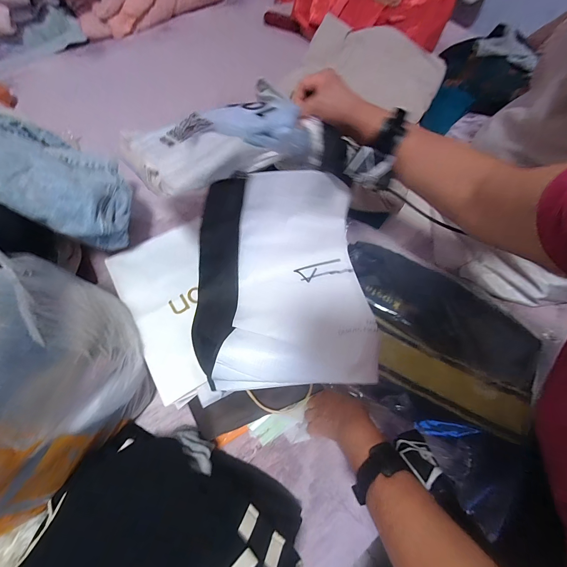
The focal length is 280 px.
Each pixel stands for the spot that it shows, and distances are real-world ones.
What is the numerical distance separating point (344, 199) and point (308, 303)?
186 mm

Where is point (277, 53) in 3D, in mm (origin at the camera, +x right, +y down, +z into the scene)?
(-20, -821, 993)

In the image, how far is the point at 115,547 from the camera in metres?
0.307

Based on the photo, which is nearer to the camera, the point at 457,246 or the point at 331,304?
the point at 331,304

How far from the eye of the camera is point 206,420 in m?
0.421

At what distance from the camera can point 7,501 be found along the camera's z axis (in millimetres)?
292

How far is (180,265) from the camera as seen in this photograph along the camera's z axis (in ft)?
1.656

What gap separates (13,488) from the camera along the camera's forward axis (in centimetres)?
29.1

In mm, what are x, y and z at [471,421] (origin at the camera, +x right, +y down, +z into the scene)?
(265, 195, 391)

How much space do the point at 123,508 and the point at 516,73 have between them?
47.74 inches

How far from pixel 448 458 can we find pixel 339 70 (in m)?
0.816

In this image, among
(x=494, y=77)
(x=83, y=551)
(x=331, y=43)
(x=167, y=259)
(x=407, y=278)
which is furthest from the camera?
(x=494, y=77)

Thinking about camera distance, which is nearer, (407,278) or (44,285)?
(44,285)

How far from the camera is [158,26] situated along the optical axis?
97.8cm

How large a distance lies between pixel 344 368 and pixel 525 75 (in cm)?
92.7

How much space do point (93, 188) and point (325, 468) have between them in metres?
0.579

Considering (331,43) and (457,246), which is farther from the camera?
(331,43)

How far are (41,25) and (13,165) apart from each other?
36.16 inches

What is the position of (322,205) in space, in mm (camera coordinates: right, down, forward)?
(63, -126, 452)

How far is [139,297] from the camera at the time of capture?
474 mm

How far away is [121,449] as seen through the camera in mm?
378

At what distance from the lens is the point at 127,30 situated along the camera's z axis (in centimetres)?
95.9

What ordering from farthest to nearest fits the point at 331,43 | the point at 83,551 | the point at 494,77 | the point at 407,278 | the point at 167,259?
the point at 494,77 > the point at 331,43 > the point at 167,259 > the point at 407,278 > the point at 83,551
